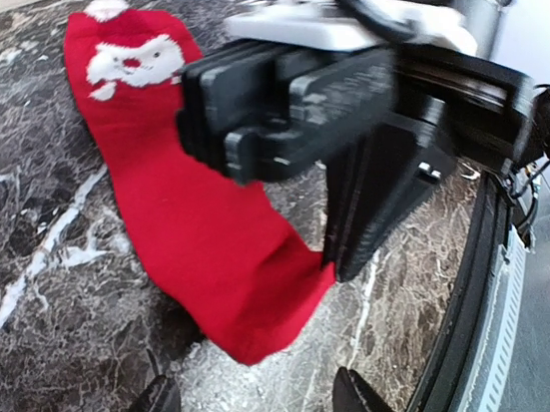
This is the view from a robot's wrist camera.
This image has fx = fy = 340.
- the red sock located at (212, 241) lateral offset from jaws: left by 2.0 centimeters
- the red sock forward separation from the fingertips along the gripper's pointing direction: 8.1 centimeters
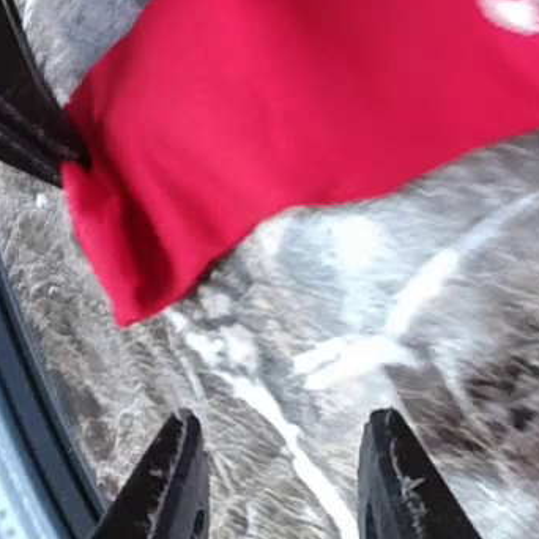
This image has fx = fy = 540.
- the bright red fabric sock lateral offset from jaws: right by 1.5 centimeters
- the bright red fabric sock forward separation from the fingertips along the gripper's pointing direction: 6.5 centimeters
